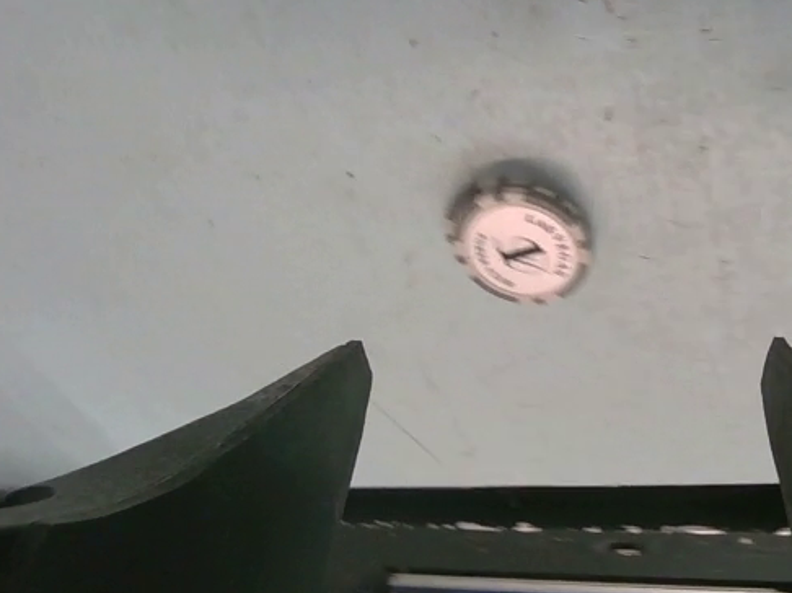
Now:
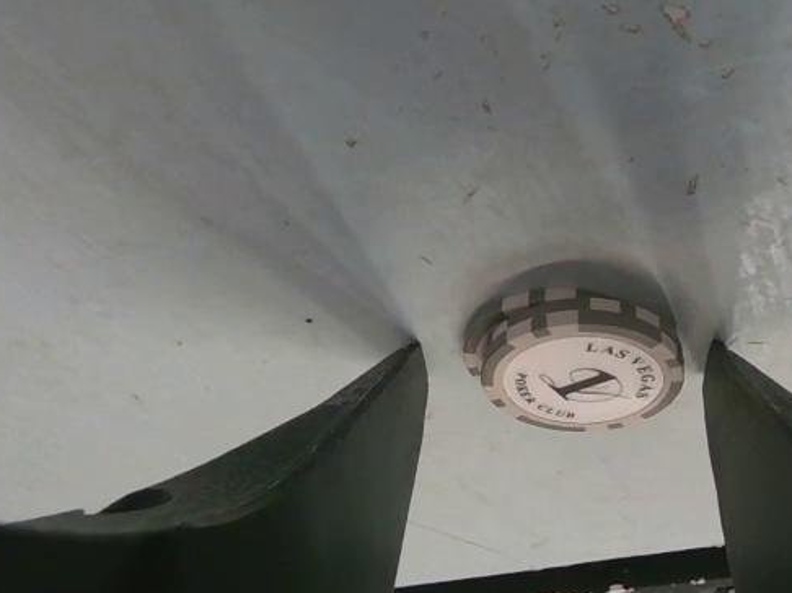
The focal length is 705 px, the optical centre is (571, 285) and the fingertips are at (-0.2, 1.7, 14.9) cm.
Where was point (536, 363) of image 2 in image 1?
[492, 226]
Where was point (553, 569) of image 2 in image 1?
[474, 489]
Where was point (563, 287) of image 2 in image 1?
[521, 177]
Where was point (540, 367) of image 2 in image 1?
[494, 230]
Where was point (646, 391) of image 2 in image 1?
[562, 269]
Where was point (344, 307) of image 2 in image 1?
[376, 168]
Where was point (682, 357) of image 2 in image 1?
[591, 246]
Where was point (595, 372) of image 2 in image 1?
[530, 242]
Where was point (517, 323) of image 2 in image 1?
[486, 194]
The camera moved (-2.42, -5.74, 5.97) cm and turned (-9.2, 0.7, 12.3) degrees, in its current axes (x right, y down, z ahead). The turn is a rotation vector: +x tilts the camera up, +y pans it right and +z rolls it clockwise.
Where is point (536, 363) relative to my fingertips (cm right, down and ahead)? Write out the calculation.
Same point in image 1: (492, 226)
Lens distortion: small
Without the rotation = (492, 226) rotated by (9.2, -0.7, -12.3) degrees = (458, 130)
Shift in y = 130 - 363 = -233 px
Pixels from centre = 130 - 285 = -155 px
Depth = (focal length * move down - pixels from centre * move ahead) / shift = (705 * (-5.74) - (-155) * 5.97) / (-233) = (-4046.7 - (-925.35)) / (-233) = -3121.35 / (-233) = 13.4 cm
Right of the camera = (x - centre x) * depth / focal length = (536 - 571) * 13.4 / 705 = -0.7 cm
Down from the camera = (y - centre y) * depth / focal length = (363 - 285) * 13.4 / 705 = 1.5 cm
From the fingertips = (right, down, depth) - fingertips = (-0.7, 1.5, 13.4) - (-0.2, 1.7, 14.9) = (-0.5, -0.2, -1.5) cm
Between the fingers? maybe
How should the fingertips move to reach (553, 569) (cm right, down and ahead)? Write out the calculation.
Same point in image 1: (474, 489)
Lens distortion: small
Without the rotation = (474, 489) rotated by (9.2, -0.7, -12.3) degrees = (501, 388)
Shift in y = 388 - 569 = -181 px
Pixels from centre = 388 - 285 = 103 px
Depth = (focal length * move down - pixels from centre * move ahead) / shift = (705 * (-5.74) - 103 * 5.97) / (-181) = (-4046.7 - 614.91) / (-181) = -4661.61 / (-181) = 25.8 cm
Right of the camera = (x - centre x) * depth / focal length = (553 - 571) * 25.8 / 705 = -0.7 cm
Down from the camera = (y - centre y) * depth / focal length = (569 - 285) * 25.8 / 705 = 10.4 cm
From the fingertips = (right, down, depth) - fingertips = (-0.7, 10.4, 25.8) - (-0.2, 1.7, 14.9) = (-0.5, 8.7, 10.9) cm
Between the fingers? no
